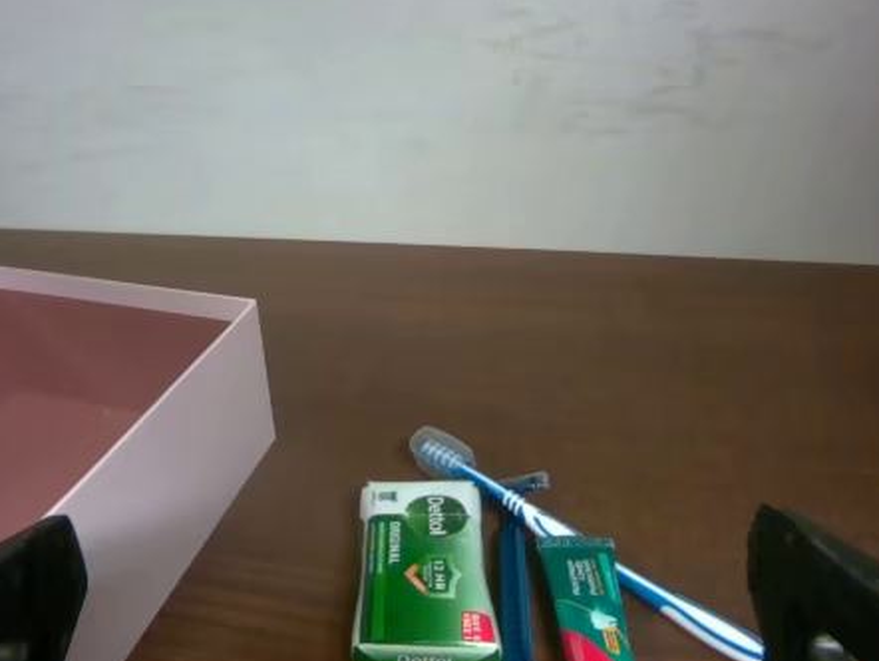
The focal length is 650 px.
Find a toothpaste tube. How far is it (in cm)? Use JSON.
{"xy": [587, 606], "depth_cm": 25.6}
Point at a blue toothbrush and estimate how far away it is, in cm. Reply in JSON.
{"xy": [504, 496], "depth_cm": 31.3}
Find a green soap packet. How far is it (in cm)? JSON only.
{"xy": [428, 576], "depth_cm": 25.6}
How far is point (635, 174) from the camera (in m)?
0.58
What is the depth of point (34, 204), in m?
0.67
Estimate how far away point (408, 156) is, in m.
0.59
